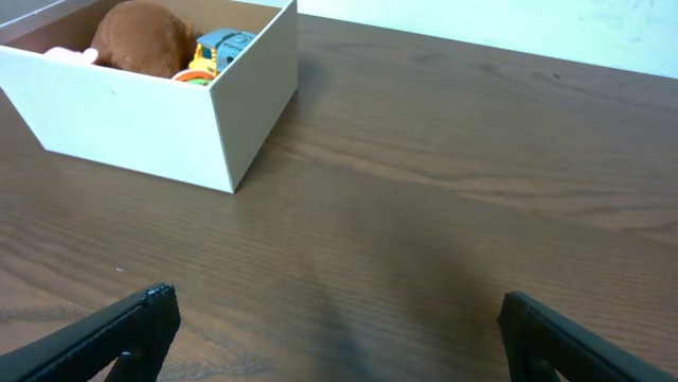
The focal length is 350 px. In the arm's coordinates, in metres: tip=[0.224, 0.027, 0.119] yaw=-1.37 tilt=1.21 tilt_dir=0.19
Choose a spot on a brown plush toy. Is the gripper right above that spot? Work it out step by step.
Brown plush toy: pixel (144, 40)
Spot straight below the gripper: below the picture
Error right in the picture ≈ -0.183 m
Error up in the picture ≈ 0.282 m
Picture right, in the arm's axes = (cos(yaw), sin(yaw)) = (cos(-1.37), sin(-1.37)) = (0.199, -0.980)
Picture up, in the arm's axes = (-sin(yaw), cos(yaw)) = (0.980, 0.199)
Move = error right * picture right + error up * picture up = -0.183 * (0.199, -0.980) + 0.282 * (0.980, 0.199) = (0.240, 0.235) m
Target = tip + move = (0.224, 0.027) + (0.240, 0.235) = (0.464, 0.262) m
Distance to move = sqrt(0.240^2 + 0.235^2) = 0.336 m
Lined up (within 0.02 m)? 0.336 >= 0.02, so no
